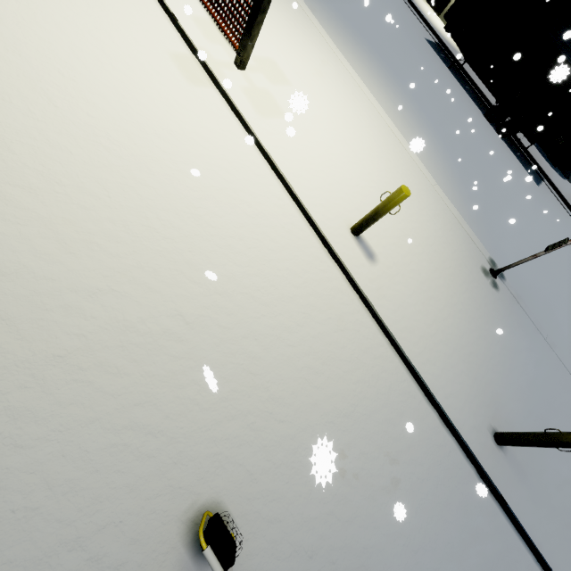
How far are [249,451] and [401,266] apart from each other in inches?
165

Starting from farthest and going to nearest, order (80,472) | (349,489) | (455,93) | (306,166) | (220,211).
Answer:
(455,93)
(306,166)
(220,211)
(349,489)
(80,472)

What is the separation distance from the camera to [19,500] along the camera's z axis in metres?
2.08

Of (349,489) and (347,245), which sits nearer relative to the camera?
(349,489)

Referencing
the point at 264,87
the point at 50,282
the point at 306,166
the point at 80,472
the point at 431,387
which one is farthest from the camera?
the point at 264,87

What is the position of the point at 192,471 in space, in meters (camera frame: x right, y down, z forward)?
(-0.87, 1.74, 2.67)

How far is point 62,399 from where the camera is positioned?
95.3 inches

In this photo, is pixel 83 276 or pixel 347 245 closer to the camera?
pixel 83 276

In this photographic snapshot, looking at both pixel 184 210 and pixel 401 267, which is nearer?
pixel 184 210

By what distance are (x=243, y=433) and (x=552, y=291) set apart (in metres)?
12.3

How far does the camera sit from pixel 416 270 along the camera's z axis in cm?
572

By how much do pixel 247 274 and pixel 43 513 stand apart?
2.85m

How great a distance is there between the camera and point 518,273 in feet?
30.2

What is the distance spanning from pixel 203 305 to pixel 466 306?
5.59m

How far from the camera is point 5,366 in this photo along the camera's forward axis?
7.66 feet

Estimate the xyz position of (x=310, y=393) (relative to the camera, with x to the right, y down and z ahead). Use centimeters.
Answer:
(31, 136, 361)

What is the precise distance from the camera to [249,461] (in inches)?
116

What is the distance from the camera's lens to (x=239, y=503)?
276cm

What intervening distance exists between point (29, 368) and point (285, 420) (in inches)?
97.5

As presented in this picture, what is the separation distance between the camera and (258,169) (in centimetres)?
482

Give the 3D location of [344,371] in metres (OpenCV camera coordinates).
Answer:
(0.83, 1.21, 4.02)

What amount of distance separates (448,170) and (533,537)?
9685 mm

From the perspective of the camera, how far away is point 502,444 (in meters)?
4.73
